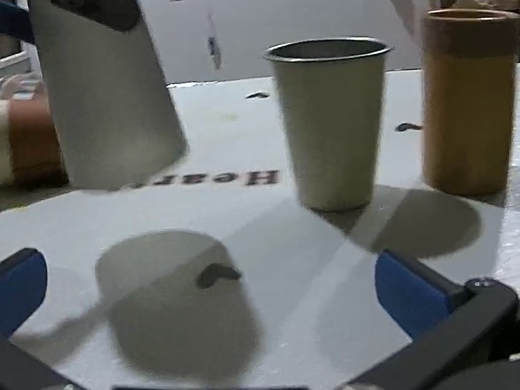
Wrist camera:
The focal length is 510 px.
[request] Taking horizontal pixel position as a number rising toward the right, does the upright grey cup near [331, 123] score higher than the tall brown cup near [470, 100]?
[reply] No.
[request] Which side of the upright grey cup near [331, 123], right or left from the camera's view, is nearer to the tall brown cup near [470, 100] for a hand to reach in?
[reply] Right.
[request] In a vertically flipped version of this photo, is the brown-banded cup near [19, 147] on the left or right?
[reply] Left.
